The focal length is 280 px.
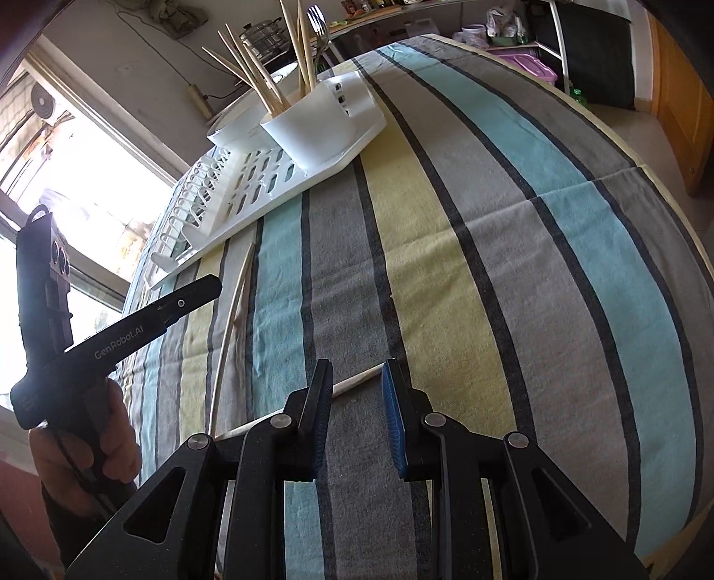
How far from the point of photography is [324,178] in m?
0.20

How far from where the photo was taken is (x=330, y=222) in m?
0.20

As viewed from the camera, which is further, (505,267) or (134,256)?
(134,256)

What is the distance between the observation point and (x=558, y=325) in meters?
0.10

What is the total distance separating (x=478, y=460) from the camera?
0.212 feet

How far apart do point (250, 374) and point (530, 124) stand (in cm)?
28.2

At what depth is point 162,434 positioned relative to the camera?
0.20m

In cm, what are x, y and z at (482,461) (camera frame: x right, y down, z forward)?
(3.8, 4.8, 6.5)

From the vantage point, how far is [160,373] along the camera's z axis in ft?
0.77

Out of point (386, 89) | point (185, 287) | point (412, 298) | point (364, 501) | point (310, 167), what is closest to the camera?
point (364, 501)

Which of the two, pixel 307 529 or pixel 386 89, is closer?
pixel 307 529

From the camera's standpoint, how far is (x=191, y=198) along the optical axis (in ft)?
1.19

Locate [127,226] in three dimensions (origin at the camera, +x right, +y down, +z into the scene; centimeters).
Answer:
(-310.4, -99.9, 269.6)

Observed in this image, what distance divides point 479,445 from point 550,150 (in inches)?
7.45

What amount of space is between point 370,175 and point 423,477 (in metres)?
0.20

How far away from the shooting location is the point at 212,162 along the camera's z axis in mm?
419

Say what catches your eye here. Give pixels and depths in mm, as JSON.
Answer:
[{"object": "striped tablecloth", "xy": [514, 251], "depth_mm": 125}]

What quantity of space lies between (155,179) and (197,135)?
0.982 ft
